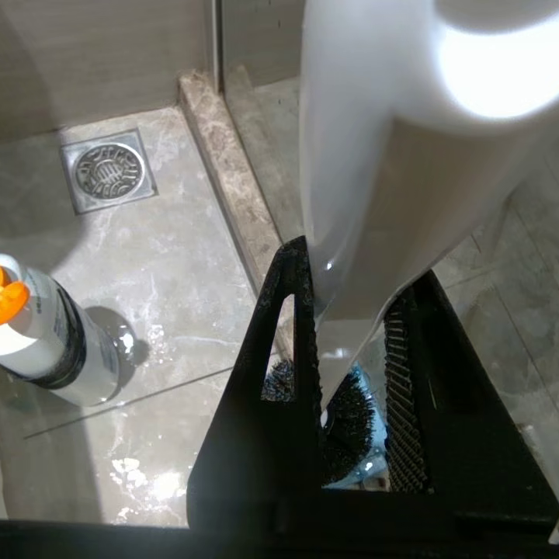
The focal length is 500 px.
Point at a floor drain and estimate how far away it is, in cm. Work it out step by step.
Pixel: (105, 160)
Opposite edges: (69, 180), (146, 162)
Size in the image = √((146 − 69)² + (180 − 162)²) = 79 px
Real size ≈ 9.7 cm
Depth = focal length × real size ÷ size in the image = 500 × 9.7 ÷ 79 = 61.4 cm
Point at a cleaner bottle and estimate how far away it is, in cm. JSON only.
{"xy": [32, 331], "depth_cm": 32.9}
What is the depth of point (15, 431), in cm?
50.9
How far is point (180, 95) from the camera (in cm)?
65.0
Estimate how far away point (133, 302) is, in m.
0.574
